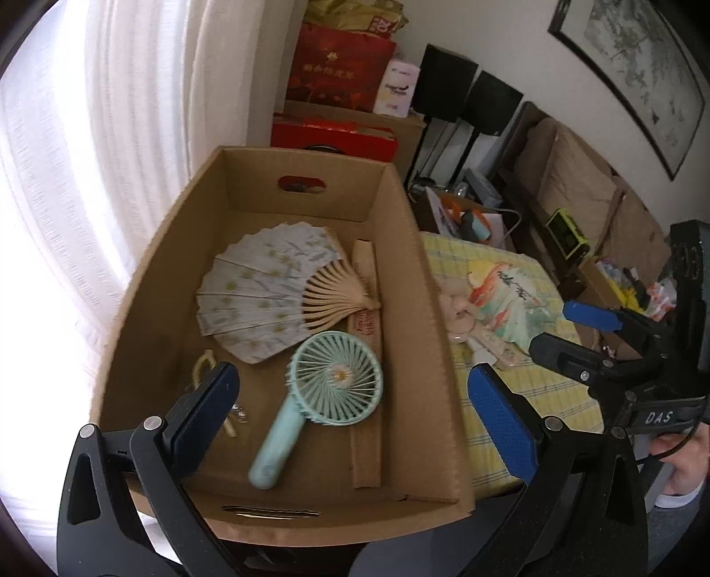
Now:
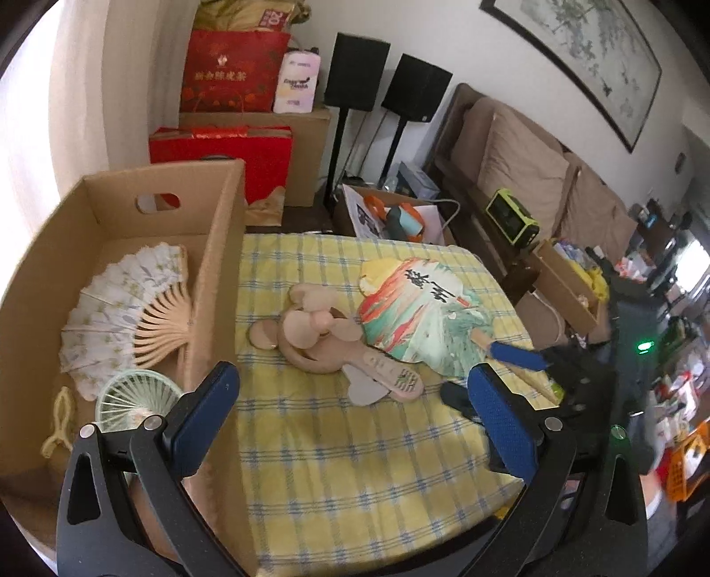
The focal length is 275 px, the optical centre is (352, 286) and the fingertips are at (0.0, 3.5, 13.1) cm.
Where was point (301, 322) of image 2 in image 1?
[447, 303]
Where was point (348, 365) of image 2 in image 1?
[472, 338]
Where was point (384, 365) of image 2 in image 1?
[494, 340]
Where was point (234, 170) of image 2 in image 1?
[391, 170]
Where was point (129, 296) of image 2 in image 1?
[285, 266]
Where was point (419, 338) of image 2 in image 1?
[511, 324]
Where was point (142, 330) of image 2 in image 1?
[310, 298]
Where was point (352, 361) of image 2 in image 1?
[474, 335]
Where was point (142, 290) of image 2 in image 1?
[297, 263]
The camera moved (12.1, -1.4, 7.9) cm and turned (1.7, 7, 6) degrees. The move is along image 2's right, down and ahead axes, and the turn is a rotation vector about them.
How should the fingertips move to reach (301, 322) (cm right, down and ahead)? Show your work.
Same point in image 1: (447, 303)
Lens distortion: small
Without the rotation = (447, 303) rotated by (-1.7, -7, -6) degrees = (413, 302)
Disparity in x = 413 - 301 = 112 px
Pixels from centre = 413 - 352 = 61 px
Depth = (focal length * move right - pixels from centre * move ahead) / disparity = (275 * 12.1 - 61 * 7.9) / 112 = (3327.5 - 481.9) / 112 = 2845.6 / 112 = 25.4 cm
Right of the camera = (x - centre x) * depth / focal length = (301 - 352) * 25.4 / 275 = -4.7 cm
Down from the camera = (y - centre y) * depth / focal length = (322 - 286) * 25.4 / 275 = 3.3 cm
From the fingertips = (right, down, depth) - fingertips = (-4.7, 3.3, 25.4) - (0.0, 3.5, 13.1) = (-4.7, -0.2, 12.3) cm
Between the fingers? no
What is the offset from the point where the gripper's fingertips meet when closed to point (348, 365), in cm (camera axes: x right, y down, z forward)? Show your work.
Same point in image 1: (472, 338)
Lens distortion: too large to triangulate
Depth by eye: about 25.5 cm
Right of the camera: about -0.4 cm
Down from the camera: about 7.5 cm
From the fingertips = (right, down, depth) - fingertips = (-0.4, 7.5, 25.5) - (0.0, 3.5, 13.1) = (-0.4, 4.0, 12.4) cm
Between the fingers? no
